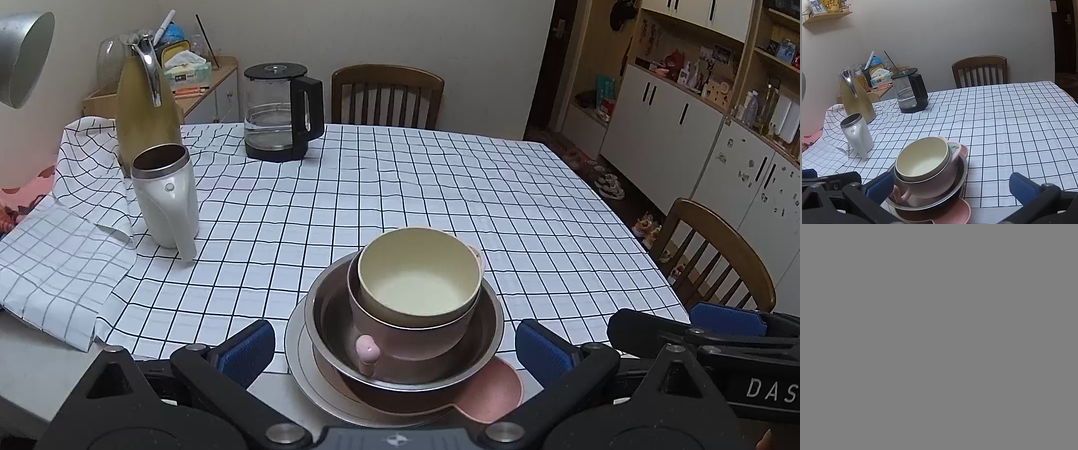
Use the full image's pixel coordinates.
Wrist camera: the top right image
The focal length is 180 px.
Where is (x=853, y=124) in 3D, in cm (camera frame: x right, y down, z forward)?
(-28.8, 3.4, 56.3)

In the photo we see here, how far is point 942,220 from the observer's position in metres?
0.288

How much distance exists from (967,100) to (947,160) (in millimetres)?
511

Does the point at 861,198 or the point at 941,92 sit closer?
the point at 861,198

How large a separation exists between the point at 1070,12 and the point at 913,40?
270.7 centimetres

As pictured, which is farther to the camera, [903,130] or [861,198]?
[903,130]

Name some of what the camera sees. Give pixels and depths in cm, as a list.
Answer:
- kettle (910, 94): 79.1 cm

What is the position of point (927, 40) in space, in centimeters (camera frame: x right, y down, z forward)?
(-11.4, -59.6, 144.7)

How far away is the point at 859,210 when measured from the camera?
0.207 feet

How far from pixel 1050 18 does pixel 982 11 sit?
0.558 m

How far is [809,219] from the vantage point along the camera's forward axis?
0.153ft

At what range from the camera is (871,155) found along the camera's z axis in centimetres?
60.3

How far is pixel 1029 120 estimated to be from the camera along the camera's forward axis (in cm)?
56.9

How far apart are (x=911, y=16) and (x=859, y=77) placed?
68.3cm

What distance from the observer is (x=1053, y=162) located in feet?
1.258

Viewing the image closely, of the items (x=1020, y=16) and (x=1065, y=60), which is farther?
(x=1065, y=60)

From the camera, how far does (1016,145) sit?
0.476m

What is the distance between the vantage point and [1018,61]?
1.390 meters
